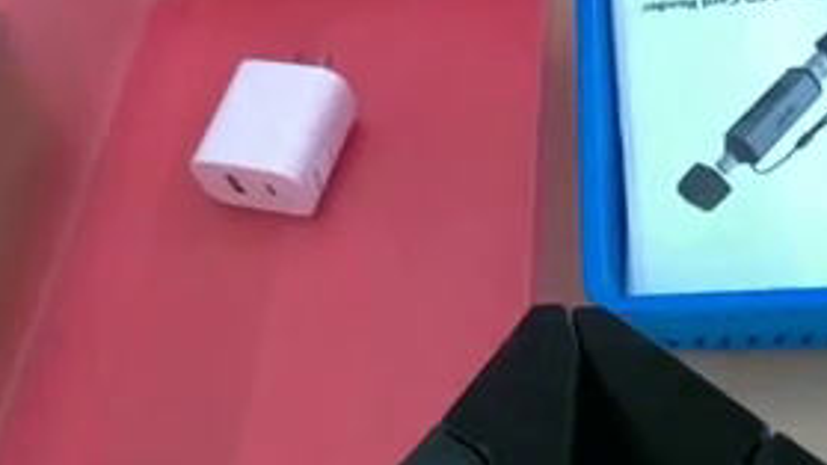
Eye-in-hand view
Determine the physical width of the object at (274, 134). Measure in inches. Leave out the unit.
1.7
Estimate, in the real 3D scene, the distance from the object at (274, 134) to the white printed card at (784, 125). Measure in inches. Leave out the unit.
6.2
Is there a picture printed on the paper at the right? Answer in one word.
Yes
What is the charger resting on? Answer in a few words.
A red tray or bin
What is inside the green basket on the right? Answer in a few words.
The basket is blue; it holds a printed sheet or box
